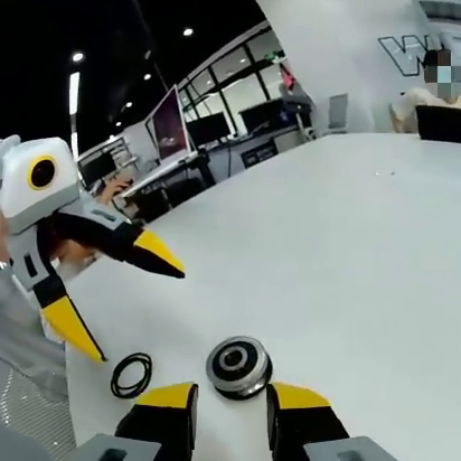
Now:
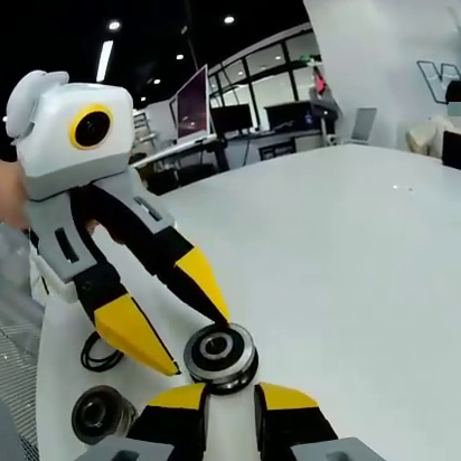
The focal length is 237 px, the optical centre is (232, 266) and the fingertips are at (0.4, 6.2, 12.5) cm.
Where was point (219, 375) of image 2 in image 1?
[238, 383]
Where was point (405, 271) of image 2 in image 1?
[396, 256]
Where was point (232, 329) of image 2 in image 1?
[245, 342]
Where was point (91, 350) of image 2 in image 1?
[119, 379]
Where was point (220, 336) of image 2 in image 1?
[236, 349]
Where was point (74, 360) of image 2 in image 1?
[104, 391]
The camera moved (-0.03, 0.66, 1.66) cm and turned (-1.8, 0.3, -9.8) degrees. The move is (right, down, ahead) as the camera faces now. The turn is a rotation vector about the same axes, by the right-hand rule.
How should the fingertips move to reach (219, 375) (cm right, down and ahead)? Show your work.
Same point in image 1: (238, 383)
Lens distortion: too large to triangulate
Estimated depth ≈ 11.4 cm
Right of the camera ≈ -0.7 cm
Down from the camera ≈ 5.6 cm
Offset = (right, down, depth) - fingertips = (-0.7, 5.6, 11.4) - (0.4, 6.2, 12.5) = (-1.1, -0.6, -1.1) cm
Would closing now pinch that exact spot? yes
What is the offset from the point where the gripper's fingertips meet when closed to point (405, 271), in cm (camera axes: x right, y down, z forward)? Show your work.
Same point in image 1: (396, 256)
Lens distortion: too large to triangulate
Estimated depth ≈ 17.1 cm
Right of the camera ≈ 15.5 cm
Down from the camera ≈ 0.4 cm
Offset = (right, down, depth) - fingertips = (15.5, 0.4, 17.1) - (0.4, 6.2, 12.5) = (15.1, -5.8, 4.6) cm
Would closing now pinch that exact spot? no
